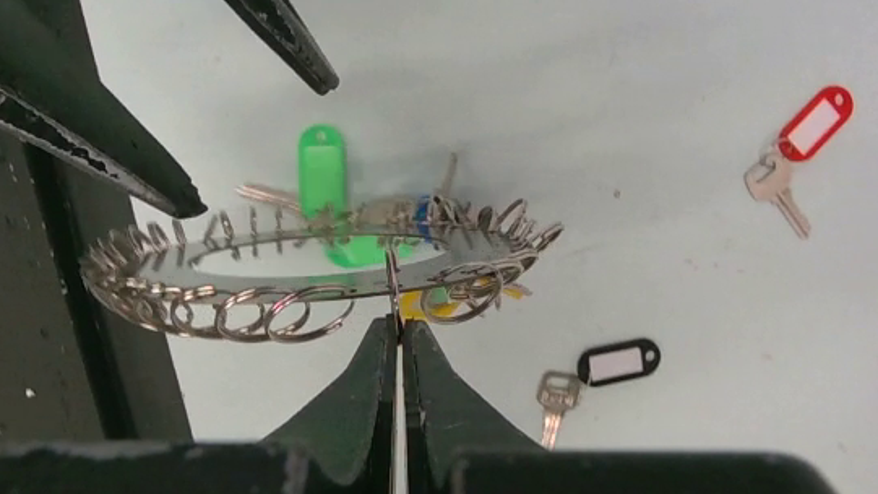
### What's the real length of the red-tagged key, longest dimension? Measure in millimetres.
Approximately 48 millimeters.

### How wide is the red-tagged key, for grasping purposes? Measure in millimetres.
22 millimeters

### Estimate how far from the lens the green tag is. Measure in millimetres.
Approximately 319 millimeters.

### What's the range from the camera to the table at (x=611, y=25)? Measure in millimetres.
Roughly 327 millimeters from the viewpoint.

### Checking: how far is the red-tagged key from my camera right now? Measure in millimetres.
I'd estimate 343 millimeters.

